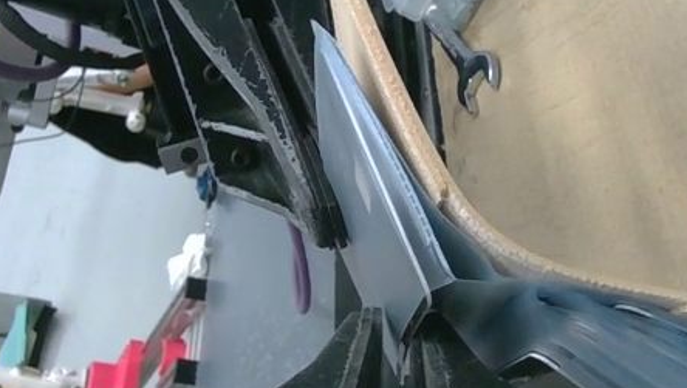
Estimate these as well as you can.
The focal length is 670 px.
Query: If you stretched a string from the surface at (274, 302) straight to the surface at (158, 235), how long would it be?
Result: 251.4 cm.
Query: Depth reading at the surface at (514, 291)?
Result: 12.4 cm.
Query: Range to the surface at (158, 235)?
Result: 301.9 cm.
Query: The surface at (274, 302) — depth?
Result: 61.7 cm.
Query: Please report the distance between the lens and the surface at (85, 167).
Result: 303.0 cm.
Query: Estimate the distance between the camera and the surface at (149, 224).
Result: 302.1 cm.
